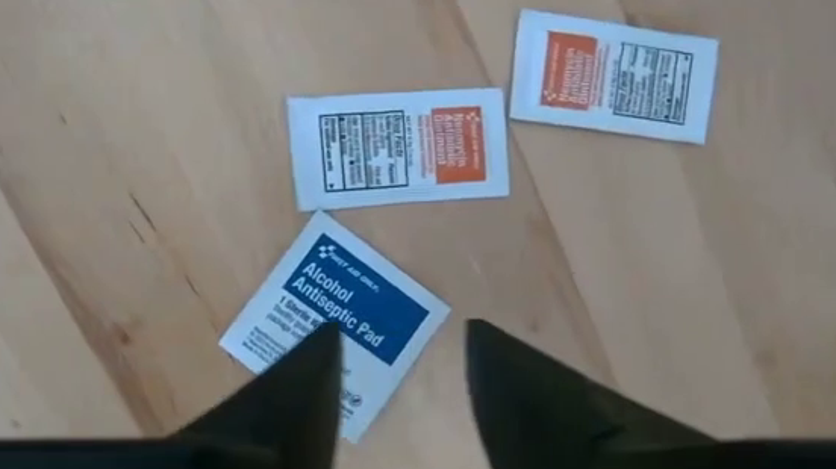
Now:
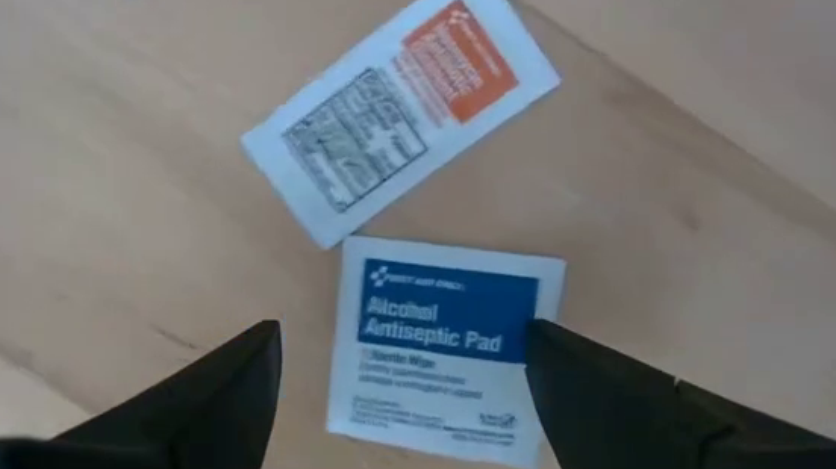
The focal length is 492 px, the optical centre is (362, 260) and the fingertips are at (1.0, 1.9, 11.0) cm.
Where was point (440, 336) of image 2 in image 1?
[343, 315]
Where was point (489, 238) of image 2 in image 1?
[411, 266]
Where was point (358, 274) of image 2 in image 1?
[311, 241]
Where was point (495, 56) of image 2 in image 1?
[481, 155]
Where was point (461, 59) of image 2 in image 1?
[459, 143]
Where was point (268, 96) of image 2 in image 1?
[324, 84]
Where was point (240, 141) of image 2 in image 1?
[286, 101]
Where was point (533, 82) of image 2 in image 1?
[493, 185]
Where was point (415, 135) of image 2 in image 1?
[405, 172]
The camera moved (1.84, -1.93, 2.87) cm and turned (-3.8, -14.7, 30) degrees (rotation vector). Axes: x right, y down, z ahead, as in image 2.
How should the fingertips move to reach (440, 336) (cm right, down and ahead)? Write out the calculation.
Same point in image 1: (343, 315)
Lens distortion: small
Without the rotation = (343, 315) rotated by (3.8, 14.7, -30) degrees = (488, 254)
Disparity in y = 254 − 336 = -82 px
Pixels from centre = 254 − 260 = -6 px
Depth = (focal length × move down − pixels from centre × move ahead) ÷ disparity = (492 × (-1.93) − (-6) × 2.87) ÷ (-82) = (-949.56 − (-17.22)) ÷ (-82) = -932.34 ÷ (-82) = 11.4 cm
Right of the camera = (x − centre x) × depth ÷ focal length = (440 − 362) × 11.4 ÷ 492 = 1.8 cm
Down from the camera = (y − centre y) × depth ÷ focal length = (336 − 260) × 11.4 ÷ 492 = 1.8 cm
Offset = (right, down, depth) − fingertips = (1.8, 1.8, 11.4) − (1.0, 1.9, 11.0) = (0.8, -0.1, 0.4) cm
Between the fingers? yes
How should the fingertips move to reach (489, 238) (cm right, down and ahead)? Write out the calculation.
Same point in image 1: (411, 266)
Lens distortion: small
Without the rotation = (411, 266) rotated by (3.8, 14.7, -30) degrees = (527, 173)
Disparity in y = 173 − 238 = -65 px
Pixels from centre = 173 − 260 = -87 px
Depth = (focal length × move down − pixels from centre × move ahead) ÷ disparity = (492 × (-1.93) − (-87) × 2.87) ÷ (-65) = (-949.56 − (-249.69)) ÷ (-65) = -699.87 ÷ (-65) = 10.8 cm
Right of the camera = (x − centre x) × depth ÷ focal length = (489 − 362) × 10.8 ÷ 492 = 2.8 cm
Down from the camera = (y − centre y) × depth ÷ focal length = (238 − 260) × 10.8 ÷ 492 = -0.5 cm
Offset = (right, down, depth) − fingertips = (2.8, -0.5, 10.8) − (1.0, 1.9, 11.0) = (1.8, -2.4, -0.2) cm
Between the fingers? no
